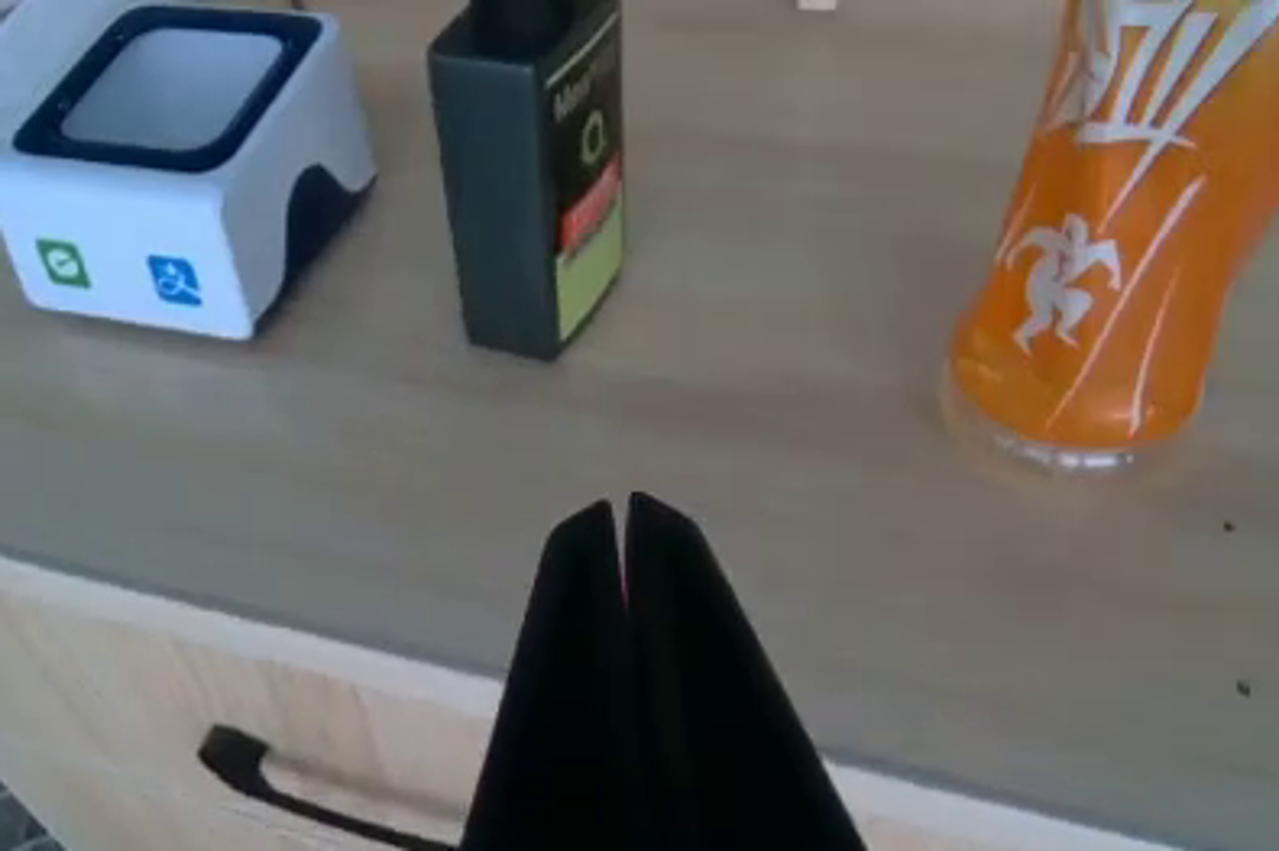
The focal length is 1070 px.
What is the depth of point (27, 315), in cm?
39.9
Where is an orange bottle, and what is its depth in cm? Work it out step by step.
Pixel: (1131, 224)
Edges: (1032, 133), (1252, 245)
Size in the image = sqrt((1252 - 1032)^2 + (245 - 133)^2) = 247 px
Real size ≈ 5.6 cm
Depth = focal length * real size / size in the image = 1070 * 5.6 / 247 = 24.3 cm
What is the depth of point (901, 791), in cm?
26.0
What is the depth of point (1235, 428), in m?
0.317
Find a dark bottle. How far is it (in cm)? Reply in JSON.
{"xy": [532, 179], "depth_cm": 30.2}
